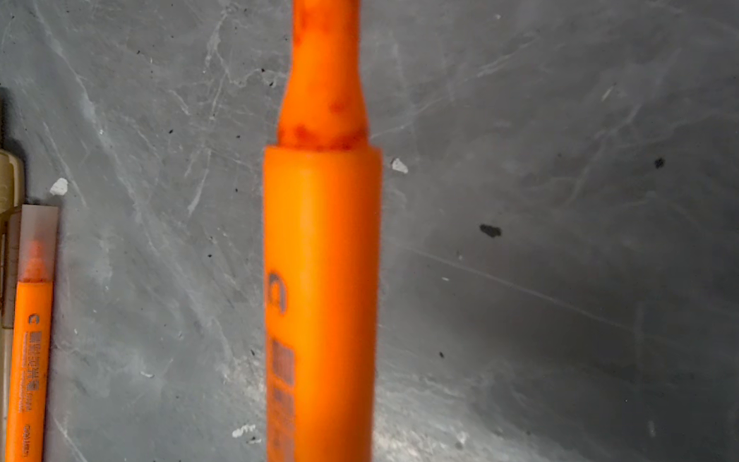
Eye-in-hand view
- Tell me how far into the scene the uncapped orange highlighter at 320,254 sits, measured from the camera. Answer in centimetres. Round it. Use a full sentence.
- The uncapped orange highlighter at 320,254 has a depth from the camera of 6 centimetres.
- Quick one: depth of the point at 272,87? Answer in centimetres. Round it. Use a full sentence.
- The point at 272,87 sits 18 centimetres from the camera.
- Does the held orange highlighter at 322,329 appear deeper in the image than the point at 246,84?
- No
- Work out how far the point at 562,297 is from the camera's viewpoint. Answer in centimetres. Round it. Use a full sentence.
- The point at 562,297 appears at a camera distance of 15 centimetres.
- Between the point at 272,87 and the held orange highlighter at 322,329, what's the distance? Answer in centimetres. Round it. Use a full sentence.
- The direct distance between the point at 272,87 and the held orange highlighter at 322,329 works out to 14 centimetres.
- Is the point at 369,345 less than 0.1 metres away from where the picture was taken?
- Yes
